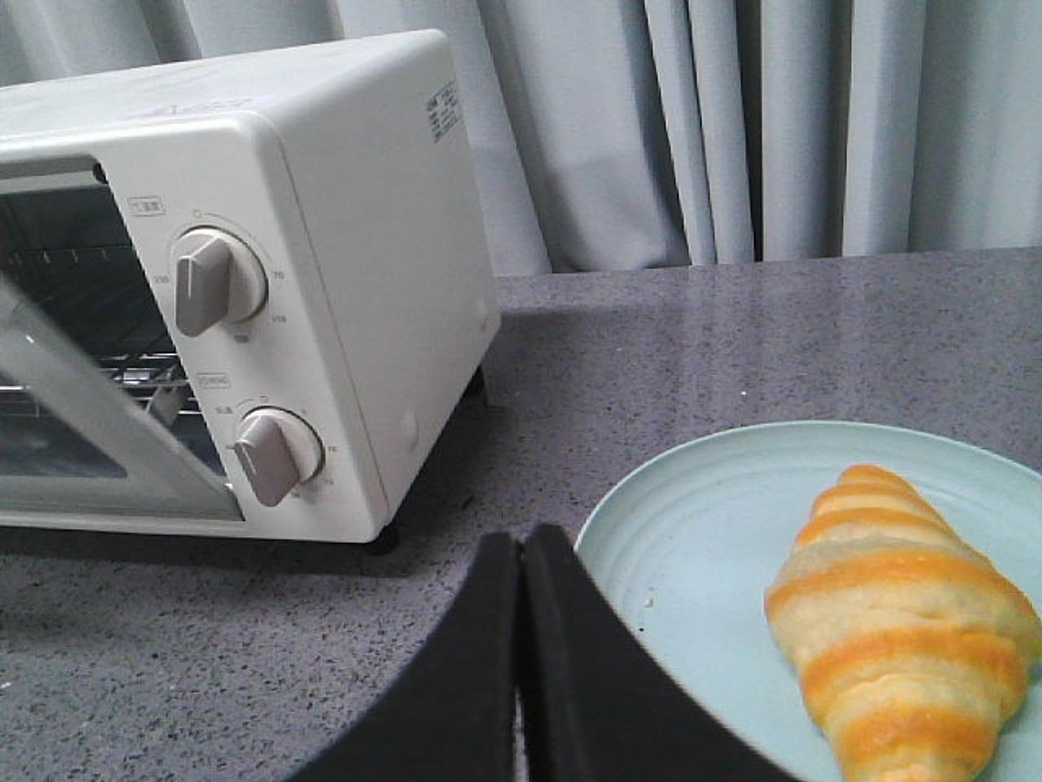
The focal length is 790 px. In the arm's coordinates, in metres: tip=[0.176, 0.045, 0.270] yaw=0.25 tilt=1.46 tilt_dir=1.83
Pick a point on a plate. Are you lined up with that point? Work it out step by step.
Plate: at (686, 544)
Where the gripper would land if lowered straight down: below the picture
Error right in the picture ≈ 0.045 m
Error up in the picture ≈ 0.184 m
Picture right, in the arm's axes = (cos(yaw), sin(yaw)) = (cos(0.25), sin(0.25)) = (0.969, 0.247)
Picture up, in the arm's axes = (-sin(yaw), cos(yaw)) = (-0.247, 0.969)
Move = error right * picture right + error up * picture up = 0.045 * (0.969, 0.247) + 0.184 * (-0.247, 0.969) = (-0.002, 0.189) m
Goal = tip + move = (0.176, 0.045) + (-0.002, 0.189) = (0.174, 0.234) m
Distance to move = sqrt((-0.002)^2 + 0.189^2) = 0.189 m
Lined up (within 0.02 m)? 0.189 >= 0.02, so no
